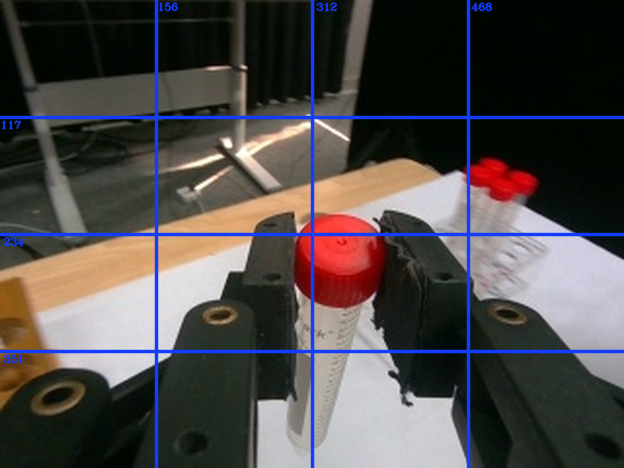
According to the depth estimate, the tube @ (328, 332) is 10 cm from the camera.
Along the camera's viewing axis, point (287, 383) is 8 cm out.
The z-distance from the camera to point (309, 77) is 252 cm.
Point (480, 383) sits 7 cm from the camera.
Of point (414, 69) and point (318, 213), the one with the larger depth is point (414, 69).
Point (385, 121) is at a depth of 157 cm.
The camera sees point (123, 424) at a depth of 6 cm.
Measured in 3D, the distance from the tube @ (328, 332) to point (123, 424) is 5 cm.
